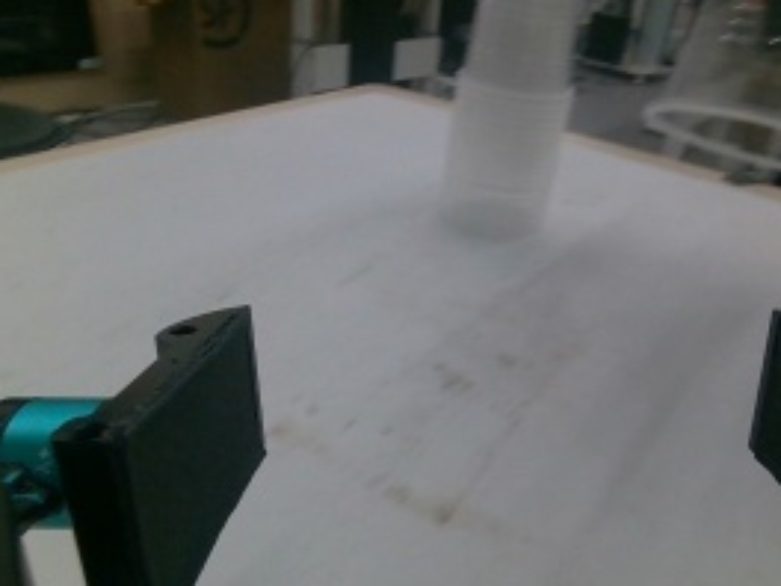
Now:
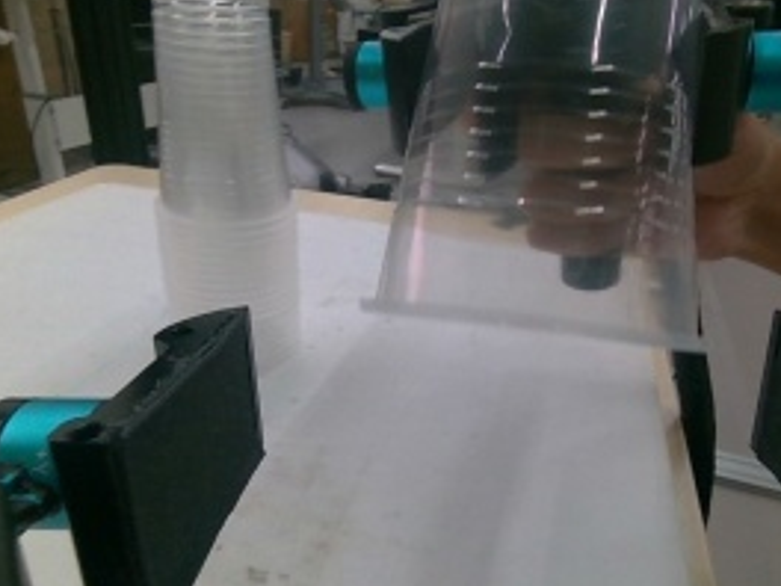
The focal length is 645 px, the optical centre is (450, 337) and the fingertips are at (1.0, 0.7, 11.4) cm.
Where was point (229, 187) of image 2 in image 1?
[522, 64]
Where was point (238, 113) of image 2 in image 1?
out of view
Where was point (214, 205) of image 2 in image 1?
[507, 78]
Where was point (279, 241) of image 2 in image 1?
[554, 121]
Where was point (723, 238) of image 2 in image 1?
out of view
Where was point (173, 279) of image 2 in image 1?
[454, 147]
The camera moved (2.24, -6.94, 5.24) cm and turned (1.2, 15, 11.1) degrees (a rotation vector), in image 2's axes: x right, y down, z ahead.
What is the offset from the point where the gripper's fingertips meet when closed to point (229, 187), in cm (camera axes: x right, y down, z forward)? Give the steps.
Same point in image 1: (522, 64)
Lens distortion: small
Corrected for the turn = (522, 64) rotated by (-1.2, -15, -11.1) degrees = (300, 83)
Shift in y = 83 - 187 = -104 px
Pixels from centre = 83 - 337 = -254 px
Depth = (focal length * move down - pixels from centre * move ahead) / shift = (645 * (-6.94) - (-254) * 5.24) / (-104) = (-4476.3 - (-1330.96)) / (-104) = -3145.34 / (-104) = 30.2 cm
Right of the camera = (x - centre x) * depth / focal length = (229 - 450) * 30.2 / 645 = -10.3 cm
Down from the camera = (y - centre y) * depth / focal length = (187 - 337) * 30.2 / 645 = -7.0 cm
From the fingertips = (right, down, depth) - fingertips = (-10.3, -7.0, 30.2) - (1.0, 0.7, 11.4) = (-11.3, -7.7, 18.8) cm
Between the fingers? no
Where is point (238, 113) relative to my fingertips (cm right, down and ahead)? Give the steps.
Same point in image 1: out of view, so can't triangulate
Estimated depth: about 29.0 cm
Right of the camera = (x - centre x) * depth / focal length = (238 - 450) * 29.0 / 645 = -9.5 cm
Down from the camera = (y - centre y) * depth / focal length = (113 - 337) * 29.0 / 645 = -10.1 cm
From the fingertips = (right, down, depth) - fingertips = (-9.5, -10.1, 29.0) - (1.0, 0.7, 11.4) = (-10.5, -10.8, 17.6) cm
Between the fingers? no
